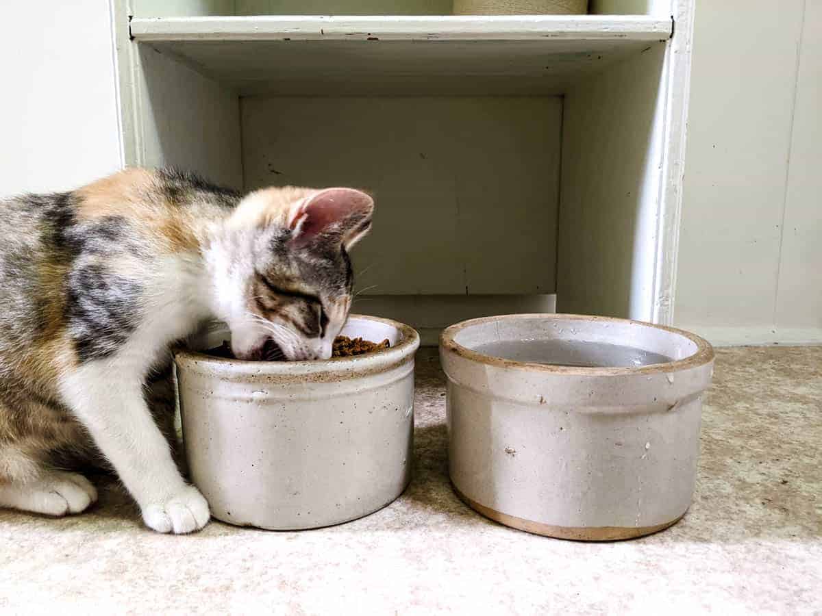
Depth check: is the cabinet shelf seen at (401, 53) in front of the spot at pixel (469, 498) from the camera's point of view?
no
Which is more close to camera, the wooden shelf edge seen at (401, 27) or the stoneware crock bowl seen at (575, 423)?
the stoneware crock bowl
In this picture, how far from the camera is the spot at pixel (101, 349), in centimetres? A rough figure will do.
approximately 57 centimetres
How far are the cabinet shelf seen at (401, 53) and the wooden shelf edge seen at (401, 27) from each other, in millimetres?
approximately 68 millimetres
